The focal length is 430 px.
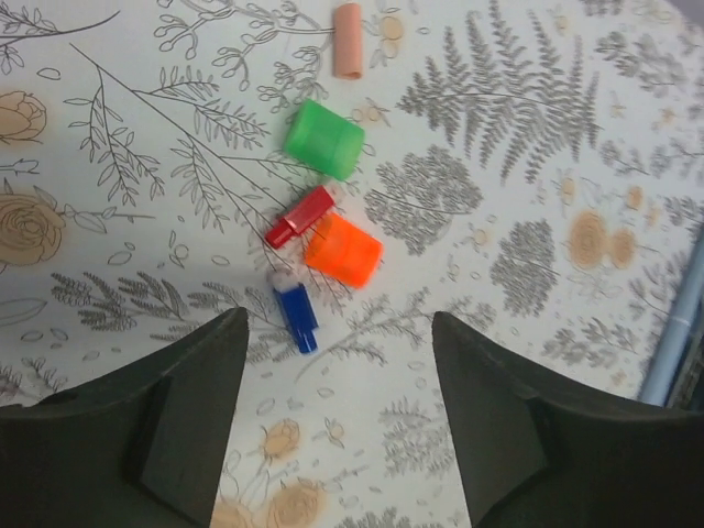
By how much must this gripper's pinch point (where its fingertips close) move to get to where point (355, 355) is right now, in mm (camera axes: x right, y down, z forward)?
(8, 27, 74)

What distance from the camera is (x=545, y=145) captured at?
266 mm

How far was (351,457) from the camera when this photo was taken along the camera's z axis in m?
0.229

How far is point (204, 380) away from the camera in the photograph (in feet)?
0.337

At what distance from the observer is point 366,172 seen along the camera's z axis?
0.704 ft

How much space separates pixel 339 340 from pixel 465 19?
0.184 metres

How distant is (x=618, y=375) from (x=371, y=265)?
247 mm

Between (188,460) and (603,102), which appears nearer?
(188,460)

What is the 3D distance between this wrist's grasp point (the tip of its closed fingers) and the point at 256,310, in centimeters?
6.2

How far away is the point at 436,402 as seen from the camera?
0.823ft

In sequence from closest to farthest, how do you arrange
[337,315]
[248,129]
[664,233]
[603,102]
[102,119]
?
[102,119] → [248,129] → [337,315] → [603,102] → [664,233]

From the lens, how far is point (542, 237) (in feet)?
0.899

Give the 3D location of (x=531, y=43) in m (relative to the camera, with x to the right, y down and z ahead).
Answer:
(0.112, -0.133, 0.253)

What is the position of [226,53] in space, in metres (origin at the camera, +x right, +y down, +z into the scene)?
(-0.049, -0.090, 0.180)

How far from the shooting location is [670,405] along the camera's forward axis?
349 mm

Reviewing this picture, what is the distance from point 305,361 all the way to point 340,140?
10.6 cm

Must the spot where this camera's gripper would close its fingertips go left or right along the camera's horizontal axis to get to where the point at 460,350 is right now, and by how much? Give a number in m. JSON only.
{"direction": "right", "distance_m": 0.032}

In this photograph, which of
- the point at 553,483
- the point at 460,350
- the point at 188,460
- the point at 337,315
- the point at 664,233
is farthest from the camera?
the point at 664,233

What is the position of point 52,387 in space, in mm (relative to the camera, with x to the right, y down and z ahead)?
(-113, 46, 166)

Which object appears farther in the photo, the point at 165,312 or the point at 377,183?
the point at 377,183

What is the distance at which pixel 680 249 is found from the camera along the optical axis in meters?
0.345

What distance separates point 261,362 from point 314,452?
58 millimetres

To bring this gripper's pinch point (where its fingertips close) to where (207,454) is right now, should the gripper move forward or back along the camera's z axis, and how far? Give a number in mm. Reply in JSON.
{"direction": "back", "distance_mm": 44}

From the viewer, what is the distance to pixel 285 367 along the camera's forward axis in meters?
0.207

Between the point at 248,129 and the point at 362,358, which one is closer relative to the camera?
the point at 248,129

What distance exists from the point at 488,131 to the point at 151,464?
0.773 feet

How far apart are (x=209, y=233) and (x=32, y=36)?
9.2 cm
